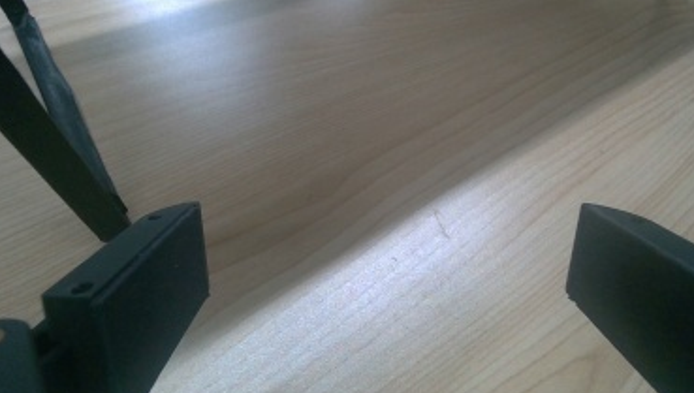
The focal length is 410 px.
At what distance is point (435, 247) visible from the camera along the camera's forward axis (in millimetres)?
181

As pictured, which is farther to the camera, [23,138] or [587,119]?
[587,119]

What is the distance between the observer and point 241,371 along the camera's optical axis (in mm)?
147

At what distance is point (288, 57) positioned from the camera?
26.6 centimetres

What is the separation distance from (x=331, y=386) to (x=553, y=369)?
0.083 metres

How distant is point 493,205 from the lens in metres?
0.196

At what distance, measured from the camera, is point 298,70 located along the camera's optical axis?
0.258m

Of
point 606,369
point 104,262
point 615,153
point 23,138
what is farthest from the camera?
point 615,153

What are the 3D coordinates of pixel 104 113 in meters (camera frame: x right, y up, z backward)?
(-0.135, 0.046, -0.227)

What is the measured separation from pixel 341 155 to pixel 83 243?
4.89 inches

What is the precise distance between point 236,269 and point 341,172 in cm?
7.1

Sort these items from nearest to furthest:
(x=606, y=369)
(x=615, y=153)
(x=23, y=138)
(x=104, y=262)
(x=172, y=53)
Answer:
1. (x=104, y=262)
2. (x=23, y=138)
3. (x=606, y=369)
4. (x=615, y=153)
5. (x=172, y=53)

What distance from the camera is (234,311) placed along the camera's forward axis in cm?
16.1

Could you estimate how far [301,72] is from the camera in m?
0.257

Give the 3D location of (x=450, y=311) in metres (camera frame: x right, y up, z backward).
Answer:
(0.042, -0.046, -0.164)

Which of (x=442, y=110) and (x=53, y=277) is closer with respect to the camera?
(x=53, y=277)

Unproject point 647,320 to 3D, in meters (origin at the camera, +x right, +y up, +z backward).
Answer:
(0.056, -0.023, -0.074)

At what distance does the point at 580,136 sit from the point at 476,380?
6.11 inches

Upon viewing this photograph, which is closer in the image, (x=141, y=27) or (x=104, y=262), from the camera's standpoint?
(x=104, y=262)

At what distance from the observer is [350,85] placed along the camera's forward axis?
0.250m

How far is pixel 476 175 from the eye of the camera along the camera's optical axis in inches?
8.18

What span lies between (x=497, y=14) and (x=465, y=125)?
137mm
